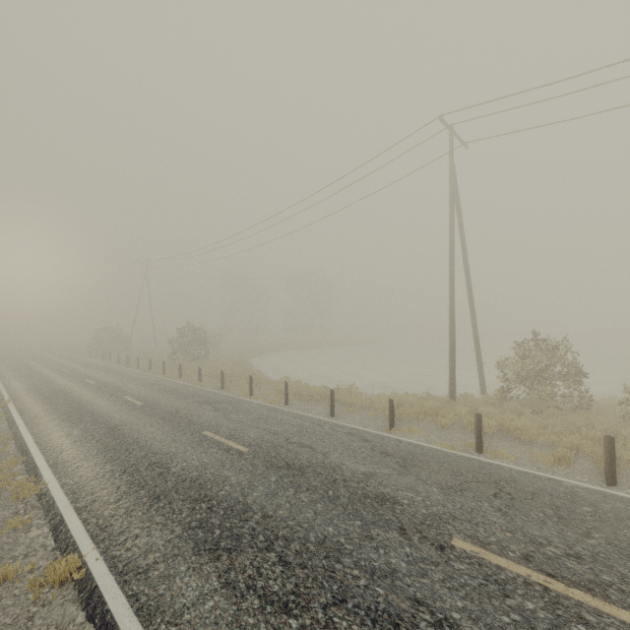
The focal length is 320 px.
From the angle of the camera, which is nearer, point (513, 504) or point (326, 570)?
point (326, 570)

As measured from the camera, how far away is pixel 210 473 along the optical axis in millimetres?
6992

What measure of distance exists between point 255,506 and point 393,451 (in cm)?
394

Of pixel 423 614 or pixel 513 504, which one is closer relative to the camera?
pixel 423 614

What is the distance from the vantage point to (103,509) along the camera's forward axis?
5.86 m

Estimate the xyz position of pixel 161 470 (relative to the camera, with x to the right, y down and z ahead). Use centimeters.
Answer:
(-353, 358, 727)

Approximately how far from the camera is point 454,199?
13.9 m

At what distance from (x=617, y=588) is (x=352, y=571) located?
3.21 metres

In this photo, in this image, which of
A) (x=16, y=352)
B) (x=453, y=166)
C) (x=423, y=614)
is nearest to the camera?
(x=423, y=614)

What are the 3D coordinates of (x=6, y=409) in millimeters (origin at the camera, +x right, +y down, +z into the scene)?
(-13149, 4048, 13422)

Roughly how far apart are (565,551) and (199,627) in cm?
495

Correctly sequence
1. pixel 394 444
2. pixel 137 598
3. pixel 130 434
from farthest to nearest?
1. pixel 130 434
2. pixel 394 444
3. pixel 137 598

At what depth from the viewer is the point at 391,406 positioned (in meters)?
10.2

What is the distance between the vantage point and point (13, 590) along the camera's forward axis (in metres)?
4.32

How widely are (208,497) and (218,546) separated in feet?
4.73

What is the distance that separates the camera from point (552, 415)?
35.8ft

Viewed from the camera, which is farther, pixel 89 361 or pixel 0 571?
pixel 89 361

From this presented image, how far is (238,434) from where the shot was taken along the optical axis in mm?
9406

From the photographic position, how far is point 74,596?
13.7 ft

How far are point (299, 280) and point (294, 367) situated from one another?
34.2 meters
